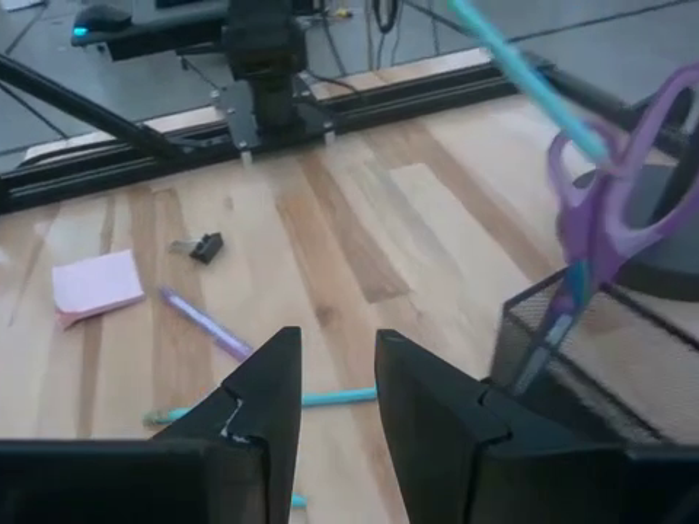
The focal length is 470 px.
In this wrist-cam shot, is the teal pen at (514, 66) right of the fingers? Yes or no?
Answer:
yes
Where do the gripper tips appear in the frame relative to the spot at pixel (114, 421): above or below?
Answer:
above
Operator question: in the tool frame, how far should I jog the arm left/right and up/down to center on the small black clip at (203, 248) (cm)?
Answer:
9.9cm to the left and 9.0cm down
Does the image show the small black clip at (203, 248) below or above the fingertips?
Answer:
above
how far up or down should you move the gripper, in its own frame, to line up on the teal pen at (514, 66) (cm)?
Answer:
6.4cm up
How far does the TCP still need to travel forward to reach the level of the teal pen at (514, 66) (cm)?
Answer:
10.4cm
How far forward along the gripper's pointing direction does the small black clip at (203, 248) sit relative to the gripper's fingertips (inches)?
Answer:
13.3in
